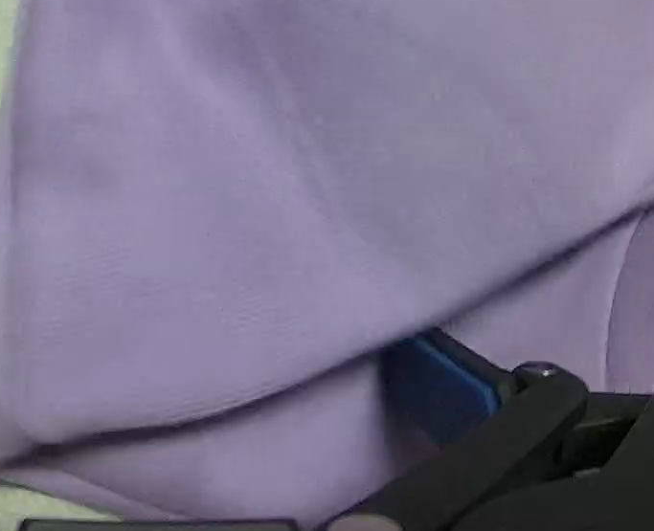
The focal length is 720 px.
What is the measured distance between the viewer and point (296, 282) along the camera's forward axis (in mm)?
121

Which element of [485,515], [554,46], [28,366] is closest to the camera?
[485,515]

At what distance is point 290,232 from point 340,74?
0.103ft

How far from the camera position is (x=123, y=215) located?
11.6cm

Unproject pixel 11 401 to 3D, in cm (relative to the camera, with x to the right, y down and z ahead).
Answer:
(-5.1, 2.4, 10.8)

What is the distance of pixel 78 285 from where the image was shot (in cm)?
11.3

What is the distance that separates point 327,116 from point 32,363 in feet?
0.224

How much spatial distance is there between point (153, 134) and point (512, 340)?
0.082 m

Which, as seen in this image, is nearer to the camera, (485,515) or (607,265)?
(485,515)

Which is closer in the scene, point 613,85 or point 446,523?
point 446,523

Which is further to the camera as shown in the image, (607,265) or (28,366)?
(607,265)

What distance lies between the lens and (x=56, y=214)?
0.114 meters

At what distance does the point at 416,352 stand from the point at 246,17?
68mm

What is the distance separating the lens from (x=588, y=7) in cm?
15.5

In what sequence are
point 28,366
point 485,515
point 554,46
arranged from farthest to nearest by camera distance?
1. point 554,46
2. point 28,366
3. point 485,515

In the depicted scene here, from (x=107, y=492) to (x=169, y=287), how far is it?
0.037 m

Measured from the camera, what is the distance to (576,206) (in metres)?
0.144

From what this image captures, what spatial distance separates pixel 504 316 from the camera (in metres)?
0.141

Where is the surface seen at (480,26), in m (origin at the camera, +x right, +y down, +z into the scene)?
(0.034, -0.049, 0.141)

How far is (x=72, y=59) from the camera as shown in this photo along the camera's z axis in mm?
118

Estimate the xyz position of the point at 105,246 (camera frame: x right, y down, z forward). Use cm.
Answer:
(-3.7, -0.3, 11.5)

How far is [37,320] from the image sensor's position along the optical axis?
0.363ft
